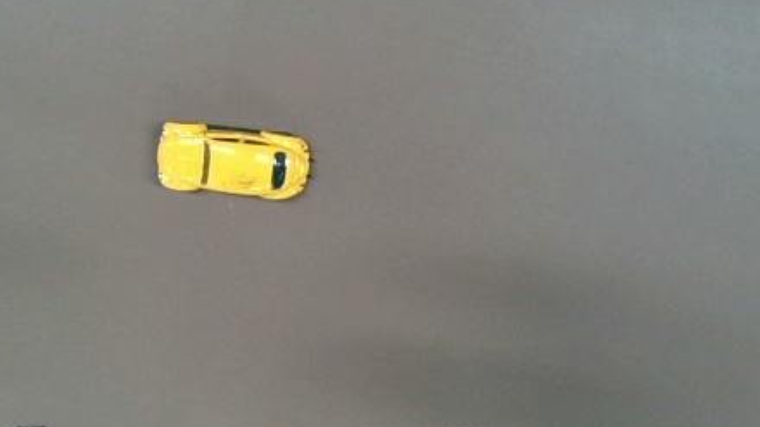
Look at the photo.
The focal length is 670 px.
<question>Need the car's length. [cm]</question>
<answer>around 10.8 centimetres</answer>
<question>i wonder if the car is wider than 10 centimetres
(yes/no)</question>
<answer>no</answer>
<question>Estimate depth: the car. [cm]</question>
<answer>around 44.8 centimetres</answer>
